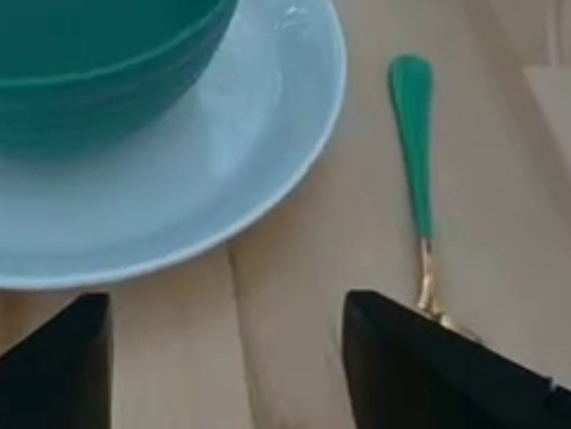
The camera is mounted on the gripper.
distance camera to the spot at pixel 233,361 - 25 cm
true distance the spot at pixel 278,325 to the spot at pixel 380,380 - 16 cm
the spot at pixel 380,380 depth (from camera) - 10 cm
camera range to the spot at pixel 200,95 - 31 cm
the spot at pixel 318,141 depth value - 27 cm
